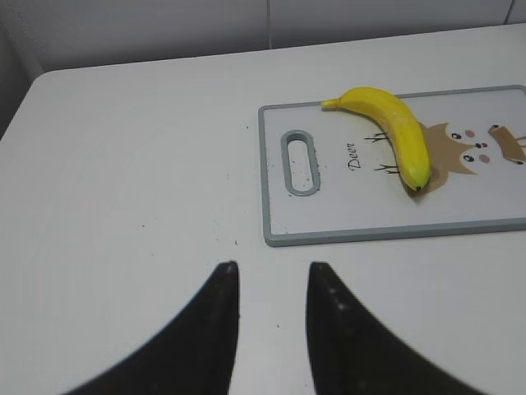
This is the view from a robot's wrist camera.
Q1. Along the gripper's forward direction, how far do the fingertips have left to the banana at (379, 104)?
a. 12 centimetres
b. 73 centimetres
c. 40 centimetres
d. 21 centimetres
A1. c

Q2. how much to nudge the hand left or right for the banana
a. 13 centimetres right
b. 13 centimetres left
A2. a

